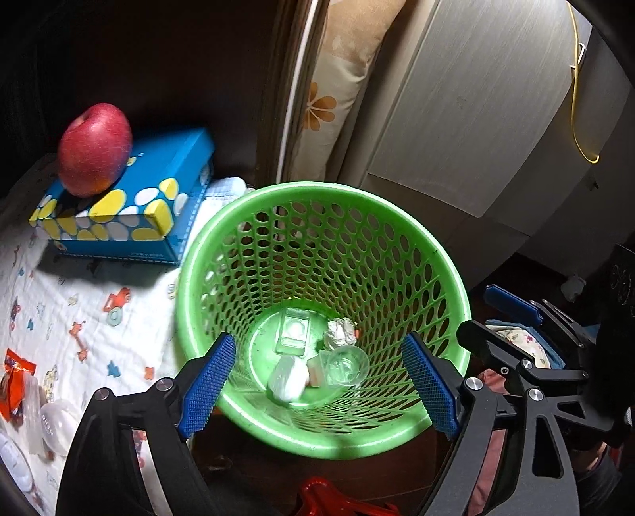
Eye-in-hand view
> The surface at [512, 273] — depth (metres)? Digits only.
1.222
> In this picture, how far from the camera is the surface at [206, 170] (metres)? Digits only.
0.271
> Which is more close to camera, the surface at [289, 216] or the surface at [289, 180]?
surface at [289, 216]
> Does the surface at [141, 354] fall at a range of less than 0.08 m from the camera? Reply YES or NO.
NO.
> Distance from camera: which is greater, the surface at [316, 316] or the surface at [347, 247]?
surface at [316, 316]
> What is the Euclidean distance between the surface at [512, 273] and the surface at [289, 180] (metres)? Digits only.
1.488
